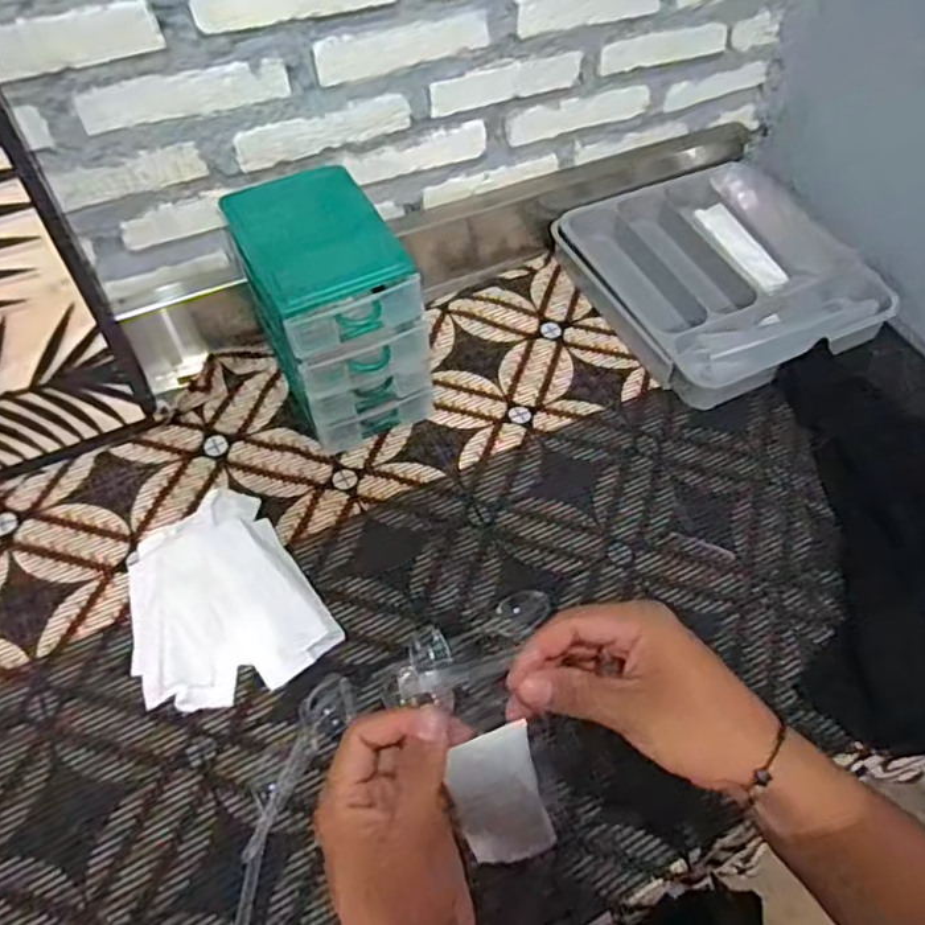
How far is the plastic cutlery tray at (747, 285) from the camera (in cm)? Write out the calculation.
Opposite edges: (553, 226), (897, 311)
Real size ≈ 45.9 cm
Size in pixels = sqrt((897 - 553)^2 + (311 - 226)^2) = 354 px
Focal length ≈ 770 px
Depth = focal length * real size / size in pixels = 770 * 45.9 / 354 = 99.8 cm
